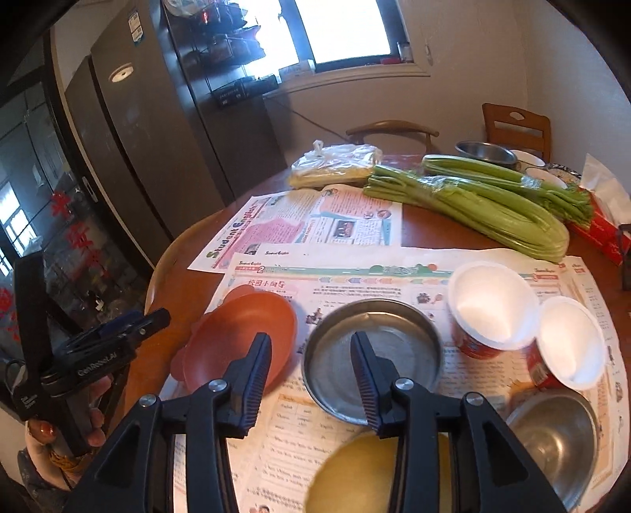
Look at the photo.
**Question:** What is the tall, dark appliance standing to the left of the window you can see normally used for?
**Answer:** It looks like a refrigerator, which is used to keep food cold.

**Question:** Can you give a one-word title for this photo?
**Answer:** Kitchen

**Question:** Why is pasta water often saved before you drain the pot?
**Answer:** Its starch helps thicken sauce.

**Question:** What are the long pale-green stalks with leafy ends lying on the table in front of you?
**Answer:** They look like bunches of celery.

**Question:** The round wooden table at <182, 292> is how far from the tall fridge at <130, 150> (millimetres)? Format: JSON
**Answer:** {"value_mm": 939}

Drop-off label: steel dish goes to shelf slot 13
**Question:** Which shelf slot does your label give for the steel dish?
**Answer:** The label gives shelf slot 13.

